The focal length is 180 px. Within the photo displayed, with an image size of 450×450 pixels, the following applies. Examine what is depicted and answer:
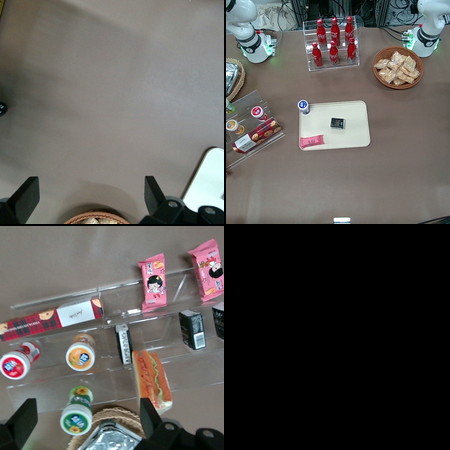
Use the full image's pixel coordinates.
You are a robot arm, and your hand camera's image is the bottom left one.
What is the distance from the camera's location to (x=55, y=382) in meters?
0.375

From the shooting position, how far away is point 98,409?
0.563m

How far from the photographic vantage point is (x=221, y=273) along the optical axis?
1.328 feet

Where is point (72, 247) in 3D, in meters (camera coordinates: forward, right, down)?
(0.435, -0.097, -0.223)

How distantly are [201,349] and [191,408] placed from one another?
0.293 m

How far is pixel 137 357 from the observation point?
0.344 metres

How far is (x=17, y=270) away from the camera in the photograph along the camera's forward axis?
1.457 ft

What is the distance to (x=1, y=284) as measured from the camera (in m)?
0.452

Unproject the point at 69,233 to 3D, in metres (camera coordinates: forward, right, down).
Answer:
(0.426, -0.103, -0.252)

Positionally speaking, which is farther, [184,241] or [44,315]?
[184,241]

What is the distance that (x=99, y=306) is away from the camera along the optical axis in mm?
370

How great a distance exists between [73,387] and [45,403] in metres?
0.075

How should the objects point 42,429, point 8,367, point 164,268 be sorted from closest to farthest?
point 8,367 → point 164,268 → point 42,429

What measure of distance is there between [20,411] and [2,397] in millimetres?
538

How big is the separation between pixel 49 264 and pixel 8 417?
498 mm

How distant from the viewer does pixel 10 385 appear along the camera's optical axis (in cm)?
53.5

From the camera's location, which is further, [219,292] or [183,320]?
[219,292]
